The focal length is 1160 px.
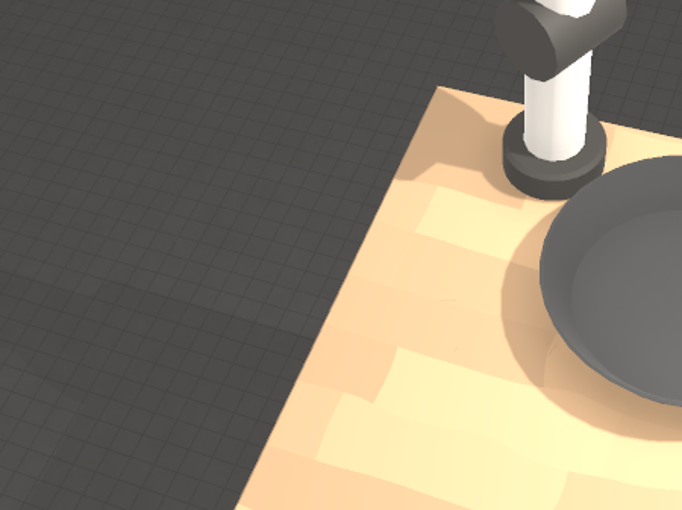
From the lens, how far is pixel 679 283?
36.99 inches

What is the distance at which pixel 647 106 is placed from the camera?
6.439 ft

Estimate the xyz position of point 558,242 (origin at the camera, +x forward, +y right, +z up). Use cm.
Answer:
(94.2, 17.8, 1.0)

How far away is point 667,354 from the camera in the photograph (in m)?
0.90

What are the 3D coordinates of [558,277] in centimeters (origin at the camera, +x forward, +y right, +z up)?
(93.5, 17.7, -1.8)

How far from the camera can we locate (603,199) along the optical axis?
96.7cm

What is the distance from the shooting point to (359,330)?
95.8 centimetres

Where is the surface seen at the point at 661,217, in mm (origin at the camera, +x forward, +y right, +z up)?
(980, 273, 32)

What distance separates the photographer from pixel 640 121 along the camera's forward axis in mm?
1945

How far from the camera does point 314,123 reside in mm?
2033

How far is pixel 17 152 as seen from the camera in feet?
6.82

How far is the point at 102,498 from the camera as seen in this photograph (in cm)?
166.0
